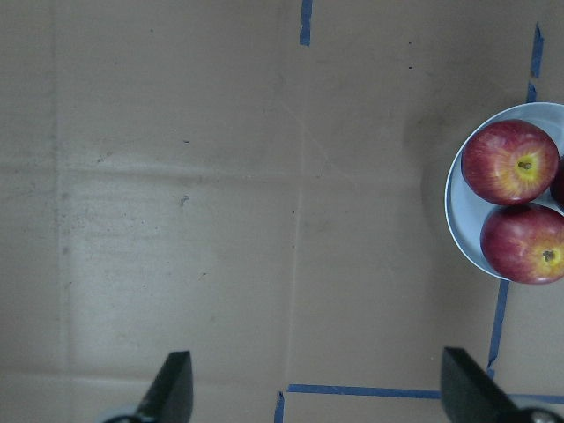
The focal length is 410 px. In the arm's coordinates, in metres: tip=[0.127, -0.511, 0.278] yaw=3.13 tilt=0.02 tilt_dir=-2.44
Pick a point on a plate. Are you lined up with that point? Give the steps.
Plate: at (467, 211)
Where the gripper would land: (292, 244)
Offset right in the picture ≈ 0.181 m
Offset up in the picture ≈ 0.031 m
Picture right, in the arm's axes = (cos(yaw), sin(yaw)) = (cos(3.13), sin(3.13)) = (-1.000, 0.012)
Picture up, in the arm's axes = (-sin(yaw), cos(yaw)) = (-0.012, -1.000)
Move = offset right × picture right + offset up × picture up = 0.181 × (-1.000, 0.012) + 0.031 × (-0.012, -1.000) = (-0.181, -0.029) m
Target = tip + move = (0.127, -0.511) + (-0.181, -0.029) = (-0.054, -0.540) m
Distance to move = √((-0.181)² + (-0.029)²) = 0.183 m
Lined up (within 0.02 m)? 0.183 ≥ 0.02, so no
